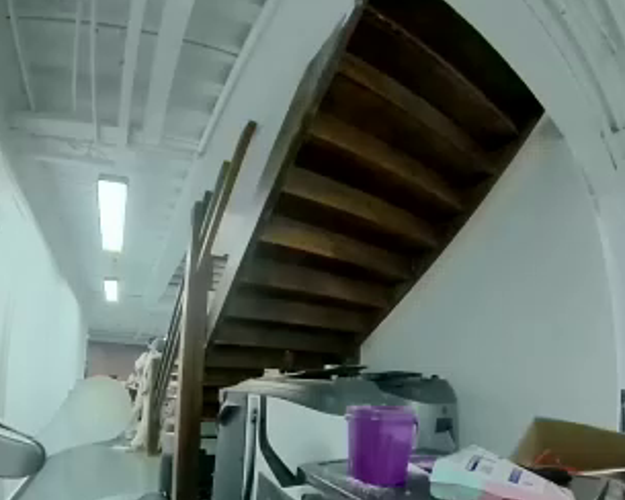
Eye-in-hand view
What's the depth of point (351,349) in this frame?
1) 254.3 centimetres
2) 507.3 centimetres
1)
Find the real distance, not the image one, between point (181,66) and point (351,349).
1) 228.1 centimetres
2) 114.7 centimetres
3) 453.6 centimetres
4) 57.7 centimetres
1)
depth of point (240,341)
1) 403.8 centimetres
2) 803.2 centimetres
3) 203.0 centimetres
3)
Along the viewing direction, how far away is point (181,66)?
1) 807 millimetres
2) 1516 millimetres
2)
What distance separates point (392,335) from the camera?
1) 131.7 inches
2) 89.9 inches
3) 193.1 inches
2)
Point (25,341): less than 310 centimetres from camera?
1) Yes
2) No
1)
